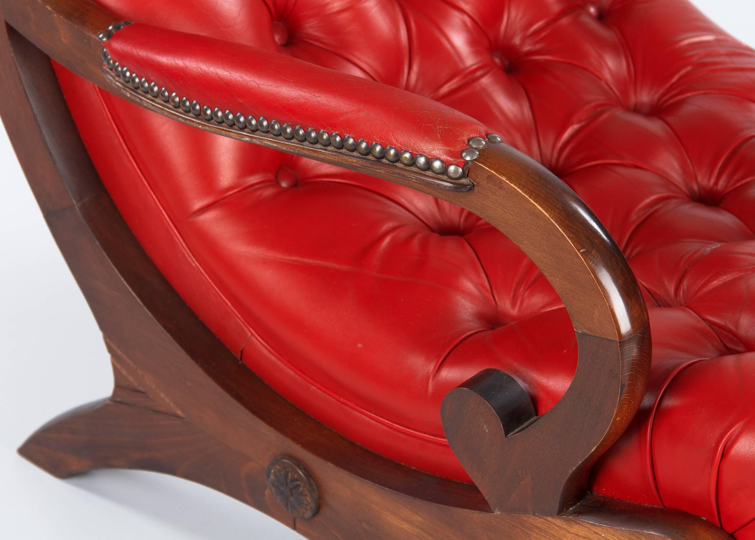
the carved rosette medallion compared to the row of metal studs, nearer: The row of metal studs.
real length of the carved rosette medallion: 55 millimetres.
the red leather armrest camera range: 830 millimetres.
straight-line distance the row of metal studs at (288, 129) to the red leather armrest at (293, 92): 24 millimetres.
